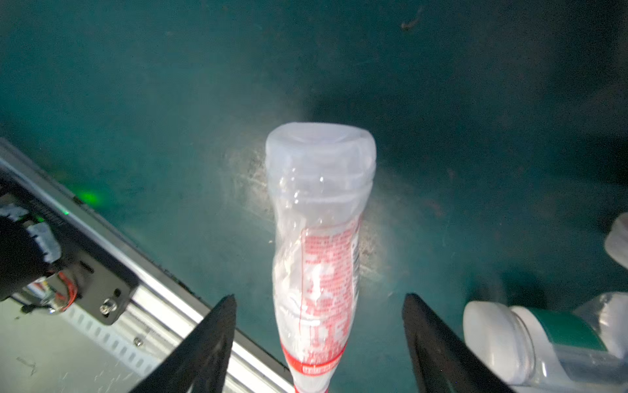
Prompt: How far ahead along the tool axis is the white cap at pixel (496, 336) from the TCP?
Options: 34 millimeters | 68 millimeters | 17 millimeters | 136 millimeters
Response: 17 millimeters

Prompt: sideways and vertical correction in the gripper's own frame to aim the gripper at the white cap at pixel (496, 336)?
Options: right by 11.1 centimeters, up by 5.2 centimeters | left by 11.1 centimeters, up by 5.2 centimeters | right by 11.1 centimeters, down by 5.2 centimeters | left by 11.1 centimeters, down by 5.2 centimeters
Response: right by 11.1 centimeters, down by 5.2 centimeters

